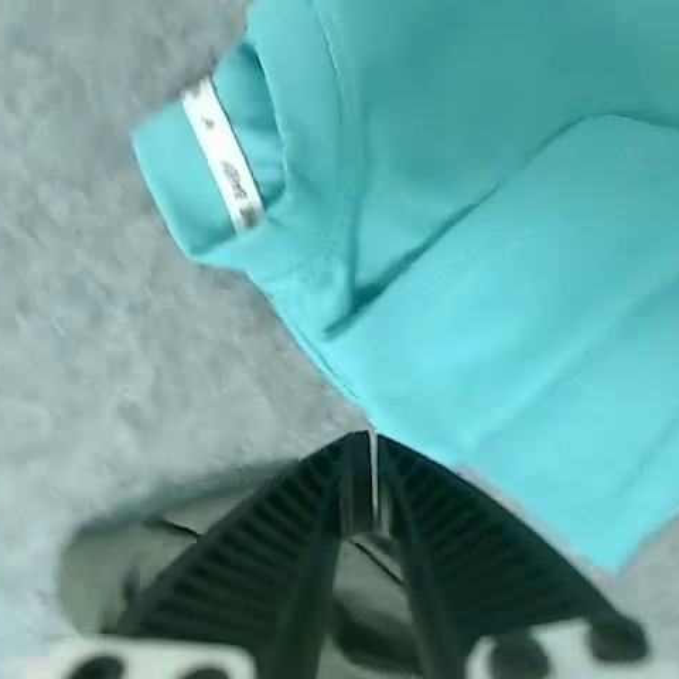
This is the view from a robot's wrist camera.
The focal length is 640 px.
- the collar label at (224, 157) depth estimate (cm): 19.6
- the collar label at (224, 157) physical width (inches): 0.5
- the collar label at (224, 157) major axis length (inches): 1.8
